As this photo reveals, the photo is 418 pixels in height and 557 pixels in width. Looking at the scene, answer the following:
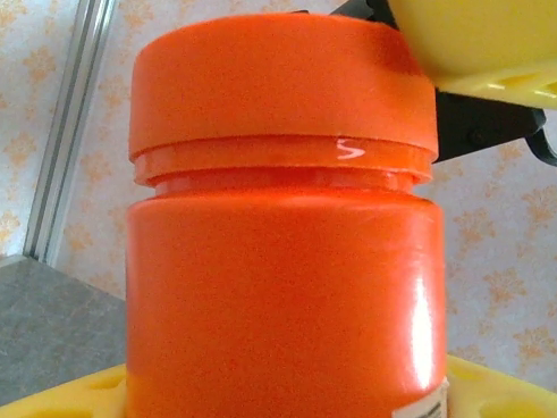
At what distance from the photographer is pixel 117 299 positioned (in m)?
0.67

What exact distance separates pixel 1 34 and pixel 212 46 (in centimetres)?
63.1

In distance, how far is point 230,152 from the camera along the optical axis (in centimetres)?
5.4

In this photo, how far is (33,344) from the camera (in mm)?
509

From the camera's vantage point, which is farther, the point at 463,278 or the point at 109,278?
the point at 109,278

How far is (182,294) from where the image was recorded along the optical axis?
0.177 feet

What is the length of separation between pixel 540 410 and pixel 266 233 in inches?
1.90

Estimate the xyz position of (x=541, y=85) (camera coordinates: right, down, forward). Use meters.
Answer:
(0.037, -0.017, 0.062)

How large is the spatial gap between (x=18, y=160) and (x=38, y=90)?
0.11 m

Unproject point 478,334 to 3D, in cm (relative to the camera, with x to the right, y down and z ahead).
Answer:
(28.6, 18.0, 63.0)

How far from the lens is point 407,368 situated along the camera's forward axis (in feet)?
0.18

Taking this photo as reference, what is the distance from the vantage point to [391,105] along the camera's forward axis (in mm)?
57

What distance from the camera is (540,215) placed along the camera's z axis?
0.59 meters

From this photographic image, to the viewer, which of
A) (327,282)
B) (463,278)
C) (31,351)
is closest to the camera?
(327,282)

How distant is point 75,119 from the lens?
689mm

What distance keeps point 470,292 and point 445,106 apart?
557mm

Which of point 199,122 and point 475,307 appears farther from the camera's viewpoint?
point 475,307
